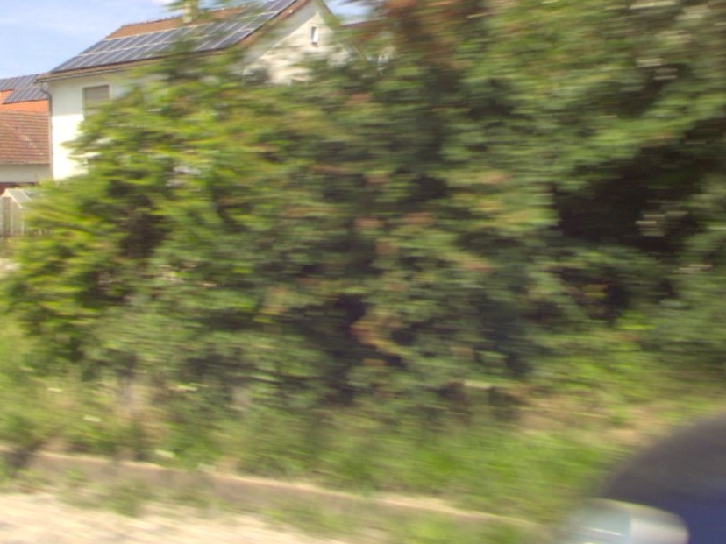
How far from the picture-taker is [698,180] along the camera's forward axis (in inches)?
243

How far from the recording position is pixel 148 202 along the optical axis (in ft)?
18.5

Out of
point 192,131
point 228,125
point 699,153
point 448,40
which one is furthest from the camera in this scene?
point 699,153

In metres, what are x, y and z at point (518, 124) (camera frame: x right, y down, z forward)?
(0.84, -0.76, 4.60)

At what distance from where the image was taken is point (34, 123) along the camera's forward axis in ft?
158

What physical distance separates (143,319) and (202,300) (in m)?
0.84

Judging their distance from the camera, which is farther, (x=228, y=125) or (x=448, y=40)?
(x=228, y=125)

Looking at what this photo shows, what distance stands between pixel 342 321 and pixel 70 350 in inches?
79.1

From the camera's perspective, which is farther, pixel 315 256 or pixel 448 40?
pixel 315 256

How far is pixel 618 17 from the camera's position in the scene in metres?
5.21

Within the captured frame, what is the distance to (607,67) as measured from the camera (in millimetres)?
5586

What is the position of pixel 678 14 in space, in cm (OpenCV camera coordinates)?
(177, -140, 481)

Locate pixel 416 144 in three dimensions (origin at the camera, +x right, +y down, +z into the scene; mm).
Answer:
(284, -655, 4588)

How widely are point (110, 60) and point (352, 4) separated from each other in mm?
30936

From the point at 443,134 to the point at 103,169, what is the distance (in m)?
2.18

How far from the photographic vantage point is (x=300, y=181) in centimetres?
523

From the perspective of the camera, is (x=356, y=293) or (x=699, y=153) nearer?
(x=356, y=293)

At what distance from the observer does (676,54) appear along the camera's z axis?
15.5ft

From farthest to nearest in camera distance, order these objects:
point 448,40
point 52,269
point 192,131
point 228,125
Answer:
1. point 52,269
2. point 192,131
3. point 228,125
4. point 448,40

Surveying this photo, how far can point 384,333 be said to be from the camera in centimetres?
457

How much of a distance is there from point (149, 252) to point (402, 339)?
1990mm

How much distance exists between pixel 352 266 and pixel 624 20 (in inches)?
89.3

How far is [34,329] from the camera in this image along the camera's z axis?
577 centimetres
